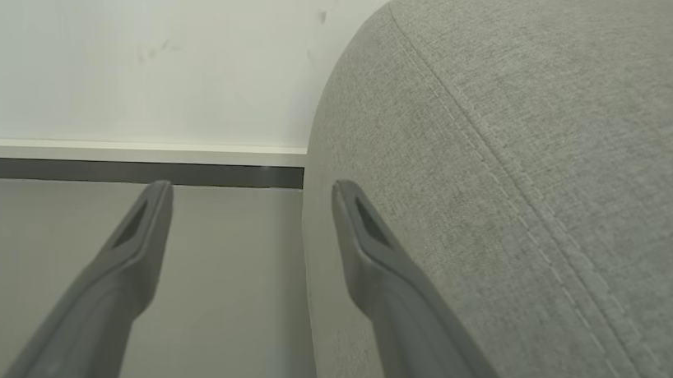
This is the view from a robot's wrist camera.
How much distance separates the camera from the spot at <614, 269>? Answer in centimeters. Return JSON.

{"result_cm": 11.6}

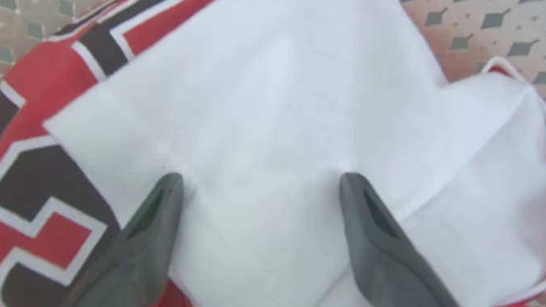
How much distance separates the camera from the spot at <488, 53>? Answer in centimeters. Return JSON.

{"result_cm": 14.1}

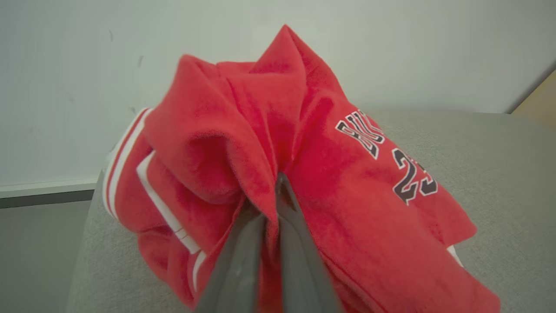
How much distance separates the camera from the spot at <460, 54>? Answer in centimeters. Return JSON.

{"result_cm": 45.0}

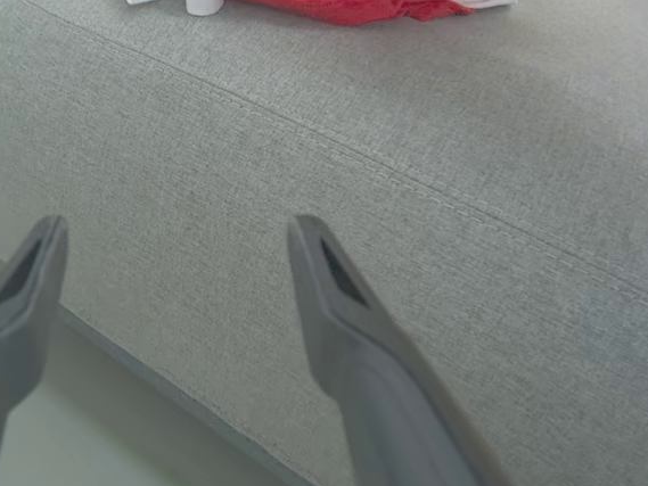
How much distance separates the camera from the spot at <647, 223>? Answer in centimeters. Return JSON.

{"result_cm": 29.8}

